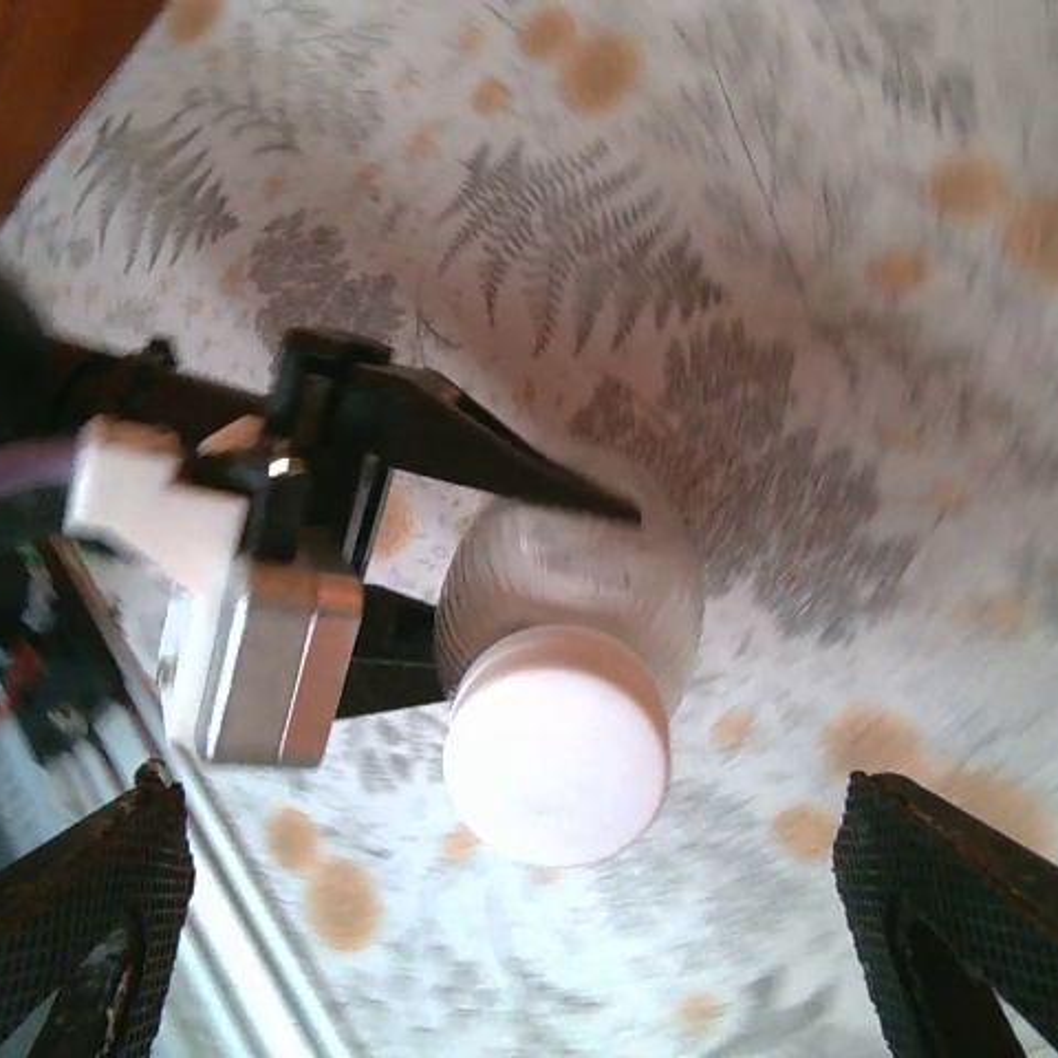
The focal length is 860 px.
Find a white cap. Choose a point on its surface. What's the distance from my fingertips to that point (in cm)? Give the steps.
Where the fingertips would meet: at (515, 824), depth ≈ 9.6 cm
White cap: at (560, 732), depth ≈ 14.4 cm
Ahead = object depth − fingertip depth = 14.4 − 9.6 = 4.8 cm
Right of the fingertips ≈ 0.9 cm
Down from the fingertips ≈ 0.1 cm
Total distance = √(ahead² + right² + down²) = √(4.8² + 0.9² + 0.1²) = 4.9 cm
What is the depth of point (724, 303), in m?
0.36
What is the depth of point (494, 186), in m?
0.42
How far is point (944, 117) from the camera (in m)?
0.34
